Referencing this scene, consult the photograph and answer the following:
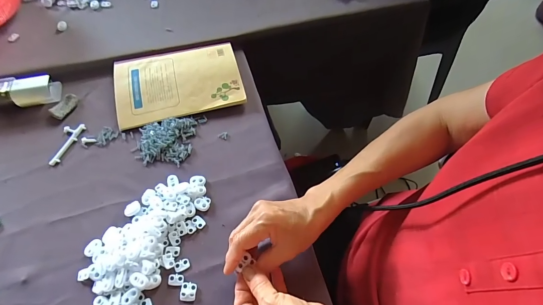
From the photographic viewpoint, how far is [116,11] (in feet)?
1.958

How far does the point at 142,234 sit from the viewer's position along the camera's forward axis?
36.9 centimetres

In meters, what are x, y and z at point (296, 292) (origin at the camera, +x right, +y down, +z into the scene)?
(0.031, 0.169, 0.350)

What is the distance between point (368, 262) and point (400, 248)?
0.177 ft

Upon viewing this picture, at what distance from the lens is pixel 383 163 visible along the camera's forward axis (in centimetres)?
35.7

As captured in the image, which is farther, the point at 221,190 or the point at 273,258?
the point at 221,190

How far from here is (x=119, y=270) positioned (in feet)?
1.165

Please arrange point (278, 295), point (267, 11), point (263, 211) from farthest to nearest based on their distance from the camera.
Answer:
point (267, 11) > point (263, 211) > point (278, 295)

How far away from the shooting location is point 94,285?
35.4 cm

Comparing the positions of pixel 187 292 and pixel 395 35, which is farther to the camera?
pixel 395 35

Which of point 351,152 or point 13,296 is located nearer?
point 13,296

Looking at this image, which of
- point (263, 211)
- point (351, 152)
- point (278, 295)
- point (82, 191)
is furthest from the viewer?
point (351, 152)

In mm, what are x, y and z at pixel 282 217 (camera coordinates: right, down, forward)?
(12, 70, 311)

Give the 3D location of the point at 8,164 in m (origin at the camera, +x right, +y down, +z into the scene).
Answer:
(-0.400, 0.018, 0.441)

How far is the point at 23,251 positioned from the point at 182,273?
0.212 metres

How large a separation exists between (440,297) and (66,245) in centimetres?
43.9

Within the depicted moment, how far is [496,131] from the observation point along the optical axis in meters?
0.263

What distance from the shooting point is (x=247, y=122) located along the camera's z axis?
47.6cm

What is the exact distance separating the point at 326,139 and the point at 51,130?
2.738 feet

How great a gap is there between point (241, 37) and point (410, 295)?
499 mm

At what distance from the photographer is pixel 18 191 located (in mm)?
421

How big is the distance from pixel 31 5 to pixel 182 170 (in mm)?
526

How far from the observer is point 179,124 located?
0.464m
